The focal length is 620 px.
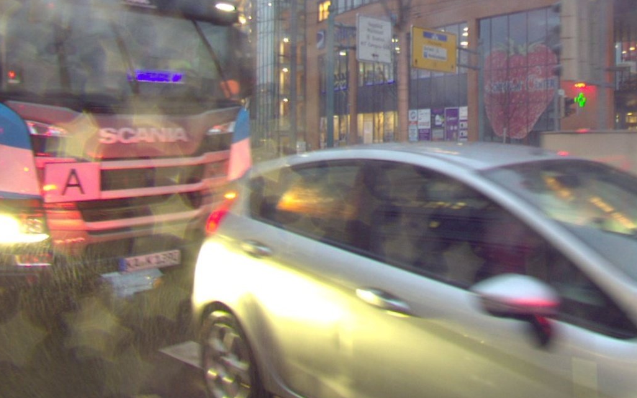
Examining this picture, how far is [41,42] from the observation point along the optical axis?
652 cm

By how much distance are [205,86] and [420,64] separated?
86.1 ft

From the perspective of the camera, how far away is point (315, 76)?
62.7m

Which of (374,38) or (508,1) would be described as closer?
(374,38)

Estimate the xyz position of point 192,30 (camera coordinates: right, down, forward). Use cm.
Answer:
(-130, -171, 654)

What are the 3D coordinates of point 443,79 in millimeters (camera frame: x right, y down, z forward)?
(6646, -6143, 31975)

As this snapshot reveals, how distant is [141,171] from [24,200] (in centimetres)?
83

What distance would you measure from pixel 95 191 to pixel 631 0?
3988 centimetres

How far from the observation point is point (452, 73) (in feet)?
106

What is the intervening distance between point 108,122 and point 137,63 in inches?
57.3

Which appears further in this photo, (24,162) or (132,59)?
(132,59)

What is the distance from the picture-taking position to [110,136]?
5045 millimetres

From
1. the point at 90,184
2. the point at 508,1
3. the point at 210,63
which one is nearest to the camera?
the point at 90,184

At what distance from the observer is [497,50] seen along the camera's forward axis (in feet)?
135

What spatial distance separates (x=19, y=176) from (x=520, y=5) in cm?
3970

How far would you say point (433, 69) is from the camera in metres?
31.3

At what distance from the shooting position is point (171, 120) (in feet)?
17.9

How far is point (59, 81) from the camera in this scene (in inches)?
256

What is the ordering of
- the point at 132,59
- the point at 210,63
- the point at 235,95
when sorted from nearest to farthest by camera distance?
the point at 132,59, the point at 235,95, the point at 210,63

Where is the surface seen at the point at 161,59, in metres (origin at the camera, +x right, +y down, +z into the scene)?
(-1.60, -1.40, 6.54)

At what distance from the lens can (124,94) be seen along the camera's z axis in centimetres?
536

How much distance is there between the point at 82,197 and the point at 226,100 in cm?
143

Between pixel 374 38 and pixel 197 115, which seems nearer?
pixel 197 115
